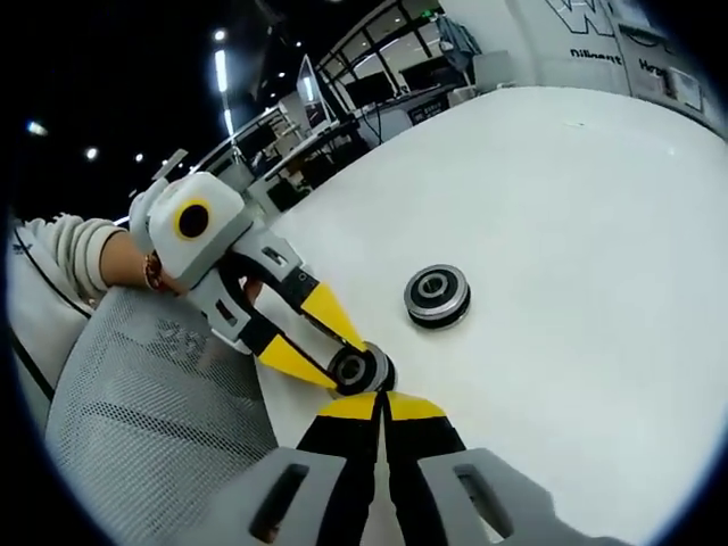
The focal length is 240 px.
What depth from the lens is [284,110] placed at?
354.1 cm

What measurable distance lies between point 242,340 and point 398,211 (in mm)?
221

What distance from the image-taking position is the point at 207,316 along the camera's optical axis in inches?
5.39

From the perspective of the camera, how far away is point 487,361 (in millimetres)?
118

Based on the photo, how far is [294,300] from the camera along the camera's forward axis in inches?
5.66

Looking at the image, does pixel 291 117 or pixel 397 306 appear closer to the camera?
pixel 397 306

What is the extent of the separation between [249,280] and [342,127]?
64.2 centimetres

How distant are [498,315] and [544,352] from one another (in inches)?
1.50

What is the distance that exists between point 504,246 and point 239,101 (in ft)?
16.252

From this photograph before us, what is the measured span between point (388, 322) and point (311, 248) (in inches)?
7.71

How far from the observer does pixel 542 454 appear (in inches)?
2.72

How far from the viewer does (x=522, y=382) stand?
100 mm

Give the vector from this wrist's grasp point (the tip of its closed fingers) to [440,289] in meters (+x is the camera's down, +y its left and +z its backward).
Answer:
(-0.056, -0.036, -0.017)

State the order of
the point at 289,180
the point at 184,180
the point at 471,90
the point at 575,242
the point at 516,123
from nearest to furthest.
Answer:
the point at 184,180 < the point at 575,242 < the point at 516,123 < the point at 471,90 < the point at 289,180

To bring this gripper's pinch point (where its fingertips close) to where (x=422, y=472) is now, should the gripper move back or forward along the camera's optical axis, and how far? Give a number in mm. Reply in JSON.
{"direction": "back", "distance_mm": 79}

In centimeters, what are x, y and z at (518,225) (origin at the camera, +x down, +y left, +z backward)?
(-4.5, -12.0, -17.2)

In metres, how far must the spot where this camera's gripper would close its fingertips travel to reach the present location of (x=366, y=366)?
0.016

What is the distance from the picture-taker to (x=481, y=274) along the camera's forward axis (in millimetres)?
161

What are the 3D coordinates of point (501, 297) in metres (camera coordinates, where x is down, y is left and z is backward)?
(0.011, -0.082, -0.141)

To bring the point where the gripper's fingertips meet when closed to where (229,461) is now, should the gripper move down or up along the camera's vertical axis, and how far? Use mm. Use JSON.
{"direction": "down", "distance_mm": 81}

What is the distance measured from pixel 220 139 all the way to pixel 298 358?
519.3 centimetres

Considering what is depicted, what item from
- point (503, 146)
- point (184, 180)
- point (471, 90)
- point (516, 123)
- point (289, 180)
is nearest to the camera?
point (184, 180)

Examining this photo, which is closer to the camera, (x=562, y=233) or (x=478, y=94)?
(x=562, y=233)

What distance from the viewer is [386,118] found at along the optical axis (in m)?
1.841

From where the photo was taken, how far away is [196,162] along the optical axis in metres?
3.393

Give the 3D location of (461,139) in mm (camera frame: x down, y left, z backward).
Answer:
(-261, -161, -372)

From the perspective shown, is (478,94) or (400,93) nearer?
(478,94)
